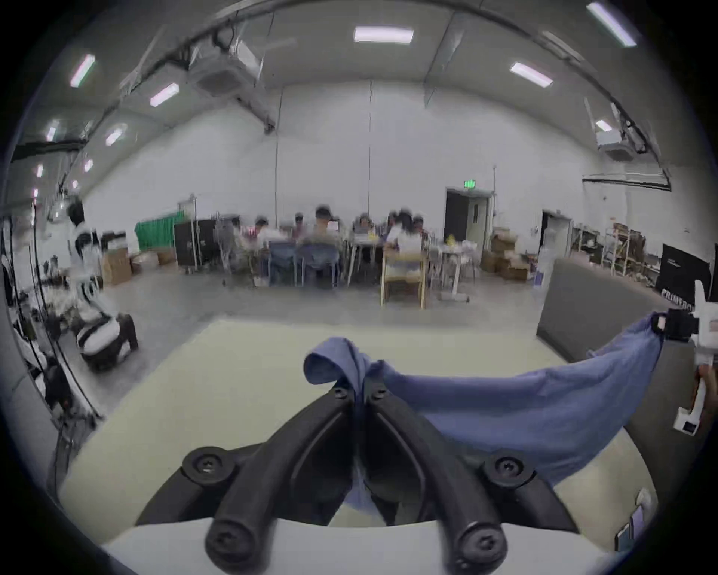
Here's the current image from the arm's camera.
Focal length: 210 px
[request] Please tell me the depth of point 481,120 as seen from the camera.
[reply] 4.30 metres
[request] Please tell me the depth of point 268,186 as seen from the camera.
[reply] 5.23 metres
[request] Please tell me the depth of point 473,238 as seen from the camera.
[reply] 6.08 metres
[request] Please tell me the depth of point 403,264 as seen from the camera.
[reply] 2.59 metres
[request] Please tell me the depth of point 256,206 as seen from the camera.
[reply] 5.42 metres
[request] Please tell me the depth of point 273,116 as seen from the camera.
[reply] 4.53 metres
